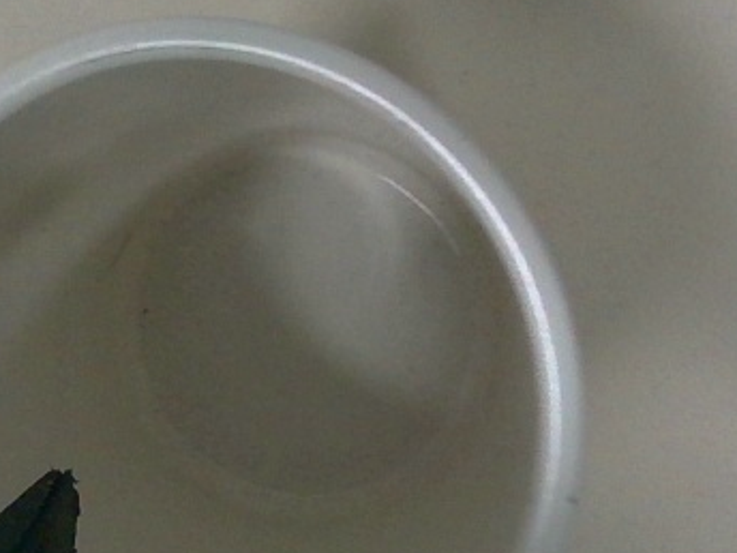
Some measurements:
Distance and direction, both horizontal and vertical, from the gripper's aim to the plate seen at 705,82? right by 7.0 centimeters and up by 1.9 centimeters
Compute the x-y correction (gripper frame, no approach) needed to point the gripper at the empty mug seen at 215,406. left by 3.2 centimeters and down by 4.9 centimeters
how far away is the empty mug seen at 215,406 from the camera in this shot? approximately 19.1 centimeters
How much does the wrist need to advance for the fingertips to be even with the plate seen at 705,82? approximately 9.5 centimeters
